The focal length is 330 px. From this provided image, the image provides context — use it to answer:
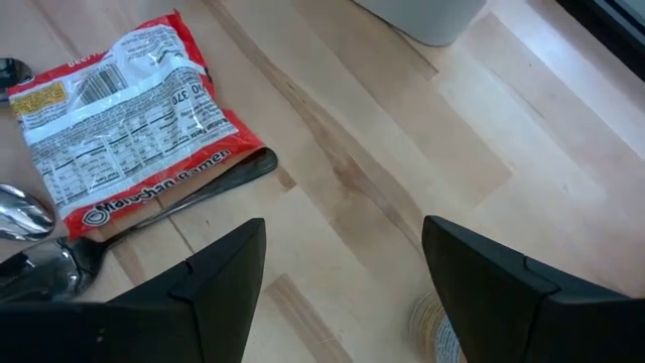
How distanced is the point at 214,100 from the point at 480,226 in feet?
0.689

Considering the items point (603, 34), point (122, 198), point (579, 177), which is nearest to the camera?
point (122, 198)

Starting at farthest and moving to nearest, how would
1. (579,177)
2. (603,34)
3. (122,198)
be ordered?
(603,34) → (579,177) → (122,198)

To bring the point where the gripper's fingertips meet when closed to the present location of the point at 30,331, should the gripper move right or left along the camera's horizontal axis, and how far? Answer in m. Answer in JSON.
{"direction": "left", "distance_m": 0.042}

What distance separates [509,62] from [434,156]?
0.106 m

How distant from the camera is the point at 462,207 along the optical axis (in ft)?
0.785

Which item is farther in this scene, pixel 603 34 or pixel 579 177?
pixel 603 34

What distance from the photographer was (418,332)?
0.220m

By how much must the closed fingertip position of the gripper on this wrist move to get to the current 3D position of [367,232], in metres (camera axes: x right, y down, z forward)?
(0.022, 0.019, 0.125)

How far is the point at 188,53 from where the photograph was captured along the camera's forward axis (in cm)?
23.5

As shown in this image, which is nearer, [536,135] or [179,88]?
[179,88]

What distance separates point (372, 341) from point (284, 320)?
0.198 ft

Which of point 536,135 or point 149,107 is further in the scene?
point 536,135

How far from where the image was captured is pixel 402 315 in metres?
0.222

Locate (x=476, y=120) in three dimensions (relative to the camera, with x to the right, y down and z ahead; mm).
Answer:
(121, -46, 254)

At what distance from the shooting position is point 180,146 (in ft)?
0.706

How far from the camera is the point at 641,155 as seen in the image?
0.250 metres

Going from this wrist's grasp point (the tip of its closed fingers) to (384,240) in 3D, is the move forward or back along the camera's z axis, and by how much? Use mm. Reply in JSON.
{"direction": "forward", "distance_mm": 124}

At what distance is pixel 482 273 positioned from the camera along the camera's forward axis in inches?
3.19

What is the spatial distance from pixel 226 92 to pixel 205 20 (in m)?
0.068

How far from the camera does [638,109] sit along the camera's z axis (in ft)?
0.846

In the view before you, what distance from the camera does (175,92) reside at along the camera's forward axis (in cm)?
21.5

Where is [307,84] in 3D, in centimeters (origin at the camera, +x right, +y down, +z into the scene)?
(-1.0, -7.6, 25.9)

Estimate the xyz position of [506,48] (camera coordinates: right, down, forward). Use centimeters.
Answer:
(15.3, -10.8, 26.9)

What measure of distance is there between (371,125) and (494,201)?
0.107 meters

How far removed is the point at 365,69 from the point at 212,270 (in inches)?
9.00

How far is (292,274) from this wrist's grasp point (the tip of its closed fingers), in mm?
130
